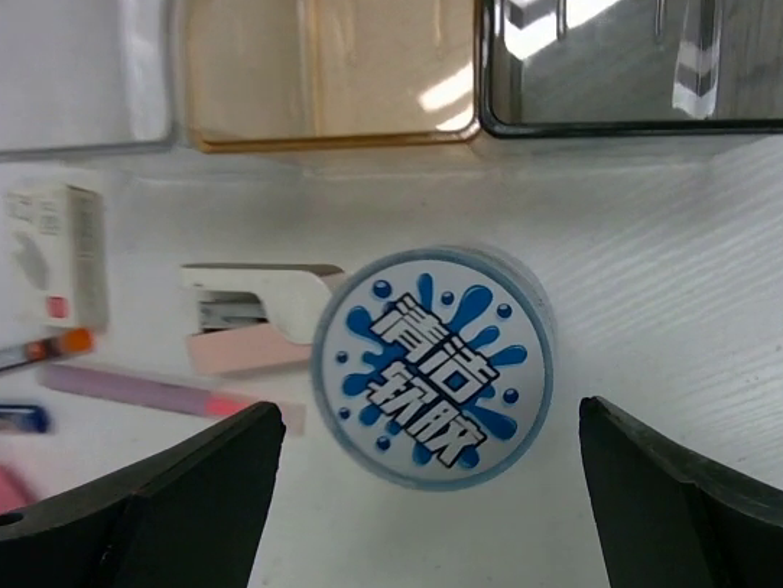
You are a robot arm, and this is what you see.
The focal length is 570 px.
### Distance from the pink-white stapler located at (259, 317) to the small eraser box located at (49, 249)? Measure in cm. Round it.
9 cm

### How long is the small eraser box located at (49, 249)? Measure in cm. Round it.
6 cm

### Compare the depth of the blue-and-white lid located at (432, 366) and the small eraser box located at (49, 249). Which is farther?
the small eraser box

### Estimate the distance from the camera to the purple pen located at (143, 389). Measure in cm. Round it.
24 cm

